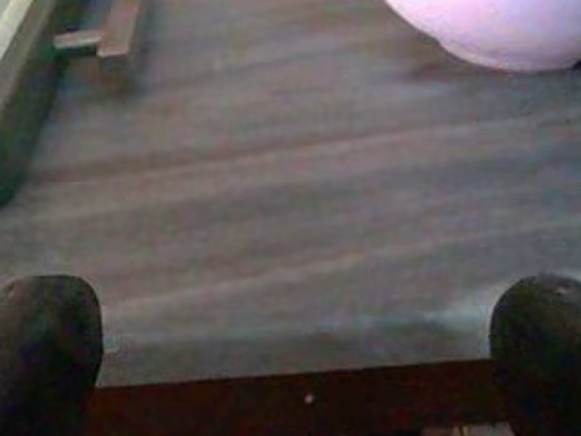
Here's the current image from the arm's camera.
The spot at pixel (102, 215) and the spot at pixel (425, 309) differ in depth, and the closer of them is the spot at pixel (425, 309).
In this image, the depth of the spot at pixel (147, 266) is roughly 21 cm.
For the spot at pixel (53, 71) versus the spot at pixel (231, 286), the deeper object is the spot at pixel (53, 71).
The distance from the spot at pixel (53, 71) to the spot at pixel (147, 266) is 12 cm.
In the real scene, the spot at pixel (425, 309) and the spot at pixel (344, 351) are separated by 2 cm, point to point.
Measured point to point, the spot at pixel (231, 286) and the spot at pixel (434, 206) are 7 cm apart.
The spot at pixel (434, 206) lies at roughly 22 cm from the camera.
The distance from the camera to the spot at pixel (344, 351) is 19 cm.
